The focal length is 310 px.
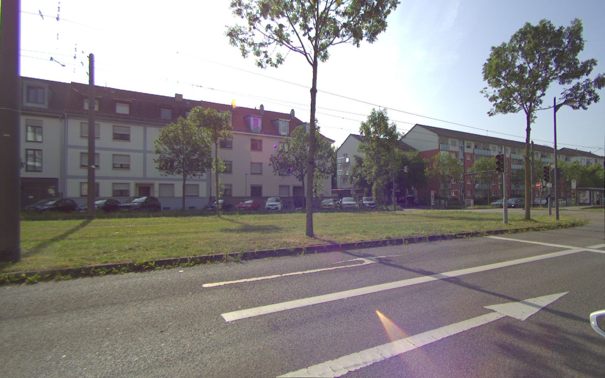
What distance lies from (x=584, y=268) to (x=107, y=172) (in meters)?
38.6

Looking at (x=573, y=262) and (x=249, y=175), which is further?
(x=249, y=175)

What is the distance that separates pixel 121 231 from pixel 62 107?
99.7 feet

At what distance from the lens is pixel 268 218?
16846mm

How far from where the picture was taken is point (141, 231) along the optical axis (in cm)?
1036

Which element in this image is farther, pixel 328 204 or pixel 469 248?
pixel 328 204

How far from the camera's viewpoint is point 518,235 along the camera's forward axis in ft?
35.6

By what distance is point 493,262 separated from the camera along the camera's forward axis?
6.76 metres

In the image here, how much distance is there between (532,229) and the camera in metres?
12.8

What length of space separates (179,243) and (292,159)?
30941mm

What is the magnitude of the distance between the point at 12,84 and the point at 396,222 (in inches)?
503

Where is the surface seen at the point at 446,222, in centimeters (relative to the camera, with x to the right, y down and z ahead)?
(621, 134, 1366)

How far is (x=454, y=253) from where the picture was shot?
298 inches

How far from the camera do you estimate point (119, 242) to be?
7961mm

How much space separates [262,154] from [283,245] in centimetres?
3597

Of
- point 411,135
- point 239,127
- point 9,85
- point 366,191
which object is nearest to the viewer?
point 9,85

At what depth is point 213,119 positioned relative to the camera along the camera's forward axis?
18.5 metres

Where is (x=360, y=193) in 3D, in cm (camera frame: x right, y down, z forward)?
(1161, 41, 6487)

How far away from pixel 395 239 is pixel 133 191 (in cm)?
3361

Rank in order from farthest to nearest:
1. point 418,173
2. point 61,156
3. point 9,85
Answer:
point 418,173, point 61,156, point 9,85

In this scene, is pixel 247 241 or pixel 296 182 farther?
pixel 296 182

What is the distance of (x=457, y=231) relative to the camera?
1094 centimetres

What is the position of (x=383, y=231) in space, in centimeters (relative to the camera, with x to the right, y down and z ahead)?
(255, 126, 1008)
